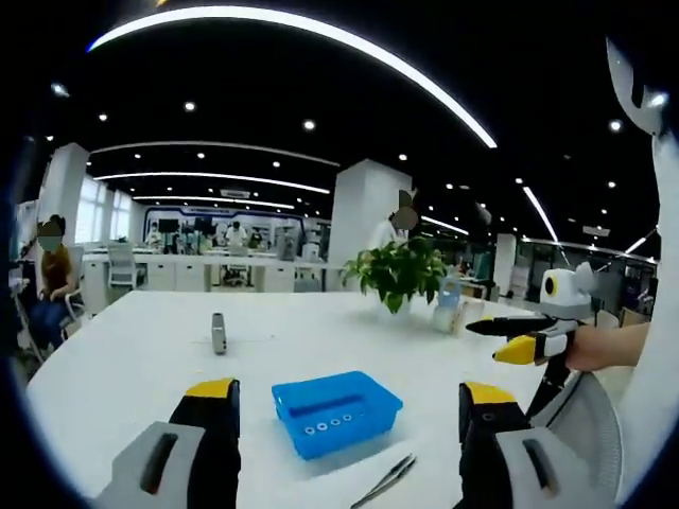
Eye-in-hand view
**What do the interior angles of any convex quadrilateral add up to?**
360 degrees

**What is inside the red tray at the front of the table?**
The tray is blue; it holds small rings.

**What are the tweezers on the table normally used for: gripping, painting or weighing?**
Gripping

**Tell me the distance from the camera to the spot at pixel x=310, y=383. A rough figure will do. Tell me briefly.**
0.33 m from the camera.

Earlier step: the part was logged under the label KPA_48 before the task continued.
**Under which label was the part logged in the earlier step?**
The part was logged under the label KPA_48.

**How far is the container at x=366, y=393 from me, looking through this camera? A rough figure will do. Tell me briefly.**
Estimated at 0.36 m.

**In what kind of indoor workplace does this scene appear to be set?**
Office

